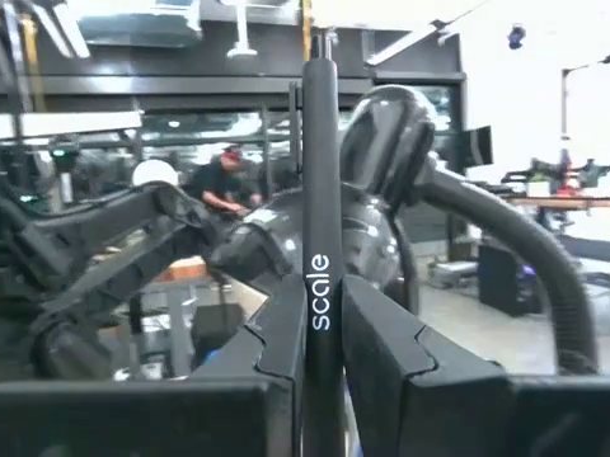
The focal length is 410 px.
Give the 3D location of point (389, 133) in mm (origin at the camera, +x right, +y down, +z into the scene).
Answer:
(49, -56, 244)

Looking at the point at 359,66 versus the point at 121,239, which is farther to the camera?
the point at 359,66

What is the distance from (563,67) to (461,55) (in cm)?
118.9

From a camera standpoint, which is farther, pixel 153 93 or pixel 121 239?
pixel 153 93

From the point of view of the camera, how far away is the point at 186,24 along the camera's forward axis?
3.965m

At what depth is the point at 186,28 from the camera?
4.049 m

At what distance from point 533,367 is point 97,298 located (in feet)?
7.926

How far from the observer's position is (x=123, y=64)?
4251 millimetres

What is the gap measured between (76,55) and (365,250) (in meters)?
4.604

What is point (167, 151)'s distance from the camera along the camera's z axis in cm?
459.8

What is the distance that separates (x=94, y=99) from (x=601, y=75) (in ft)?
17.716

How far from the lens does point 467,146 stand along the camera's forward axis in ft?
12.880

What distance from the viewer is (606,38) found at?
4.242 m

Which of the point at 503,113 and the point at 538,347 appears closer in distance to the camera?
the point at 538,347

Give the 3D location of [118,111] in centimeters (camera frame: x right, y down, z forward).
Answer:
(-199.3, -125.8, 431.7)

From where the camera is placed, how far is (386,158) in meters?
0.239

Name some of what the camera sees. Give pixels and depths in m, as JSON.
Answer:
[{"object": "black pen", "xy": [319, 191], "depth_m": 0.108}]

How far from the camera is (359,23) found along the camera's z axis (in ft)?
15.195
